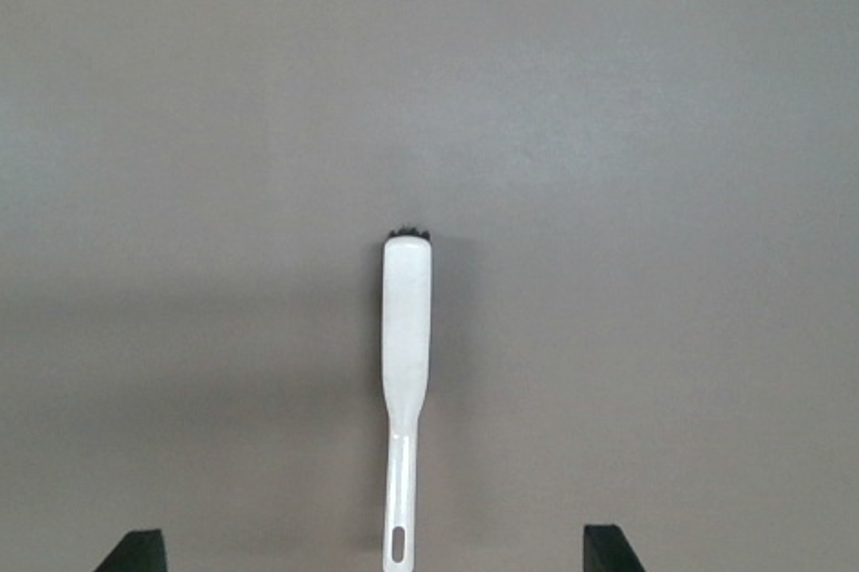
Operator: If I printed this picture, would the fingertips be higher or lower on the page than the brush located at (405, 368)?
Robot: The fingertips are lower in the picture.
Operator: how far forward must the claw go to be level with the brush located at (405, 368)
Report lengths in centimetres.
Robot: 40.9 cm more.
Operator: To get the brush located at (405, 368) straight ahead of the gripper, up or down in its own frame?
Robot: It's down.
